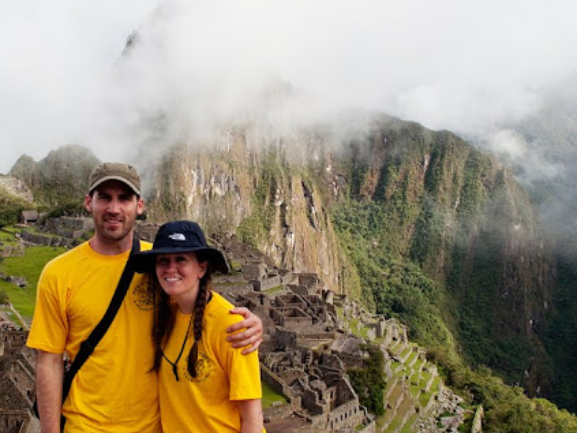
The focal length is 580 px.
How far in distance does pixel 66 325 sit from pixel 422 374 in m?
45.5

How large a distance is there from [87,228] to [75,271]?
5880 centimetres

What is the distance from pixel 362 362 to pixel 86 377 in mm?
32220

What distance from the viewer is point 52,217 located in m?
64.2

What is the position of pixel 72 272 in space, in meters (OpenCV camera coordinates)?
(-1.72, 0.45, 4.45)

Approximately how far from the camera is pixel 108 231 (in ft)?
14.8

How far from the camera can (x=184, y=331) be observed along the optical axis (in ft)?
14.2

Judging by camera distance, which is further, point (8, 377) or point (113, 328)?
point (8, 377)

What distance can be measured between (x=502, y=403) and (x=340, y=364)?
2479cm

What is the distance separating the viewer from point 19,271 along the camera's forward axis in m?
41.7

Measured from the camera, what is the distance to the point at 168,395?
4373mm

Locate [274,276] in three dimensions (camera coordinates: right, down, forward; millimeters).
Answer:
(-1373, 5598, 54052)

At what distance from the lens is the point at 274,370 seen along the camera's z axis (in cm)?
2933

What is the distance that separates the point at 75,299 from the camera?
4.39 metres

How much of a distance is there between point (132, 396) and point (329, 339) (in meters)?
34.5

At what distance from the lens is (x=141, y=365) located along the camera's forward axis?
444 centimetres

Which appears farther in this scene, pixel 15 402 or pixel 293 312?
pixel 293 312

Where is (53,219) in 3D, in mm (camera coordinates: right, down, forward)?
(-26626, 362, 63216)

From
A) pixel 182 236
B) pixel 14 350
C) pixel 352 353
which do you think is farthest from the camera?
pixel 352 353

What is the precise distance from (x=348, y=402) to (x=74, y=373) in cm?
2614

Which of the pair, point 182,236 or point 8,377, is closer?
point 182,236

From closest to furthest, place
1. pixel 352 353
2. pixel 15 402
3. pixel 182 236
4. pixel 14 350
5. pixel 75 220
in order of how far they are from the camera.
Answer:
pixel 182 236
pixel 15 402
pixel 14 350
pixel 352 353
pixel 75 220

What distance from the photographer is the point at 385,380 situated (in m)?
36.9
